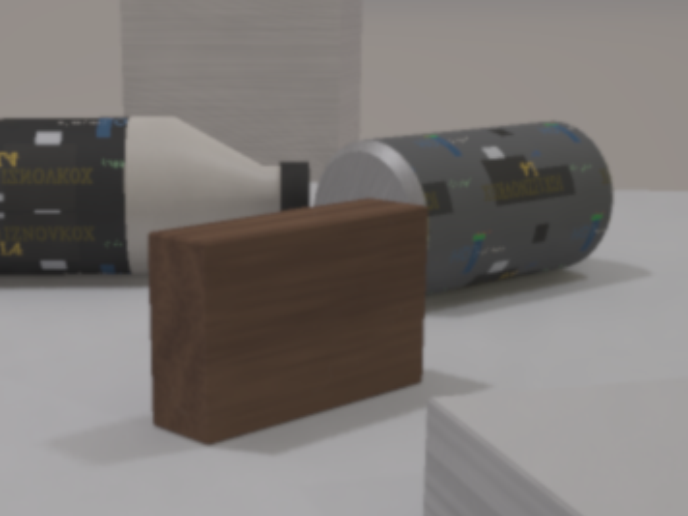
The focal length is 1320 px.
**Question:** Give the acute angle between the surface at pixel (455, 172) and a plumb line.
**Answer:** 39 deg.

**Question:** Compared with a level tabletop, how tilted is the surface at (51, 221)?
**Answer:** 81 deg.

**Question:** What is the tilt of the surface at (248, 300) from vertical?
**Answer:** 0 deg.

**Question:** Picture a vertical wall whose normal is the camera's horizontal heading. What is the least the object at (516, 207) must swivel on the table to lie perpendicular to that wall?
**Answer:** 47 deg.

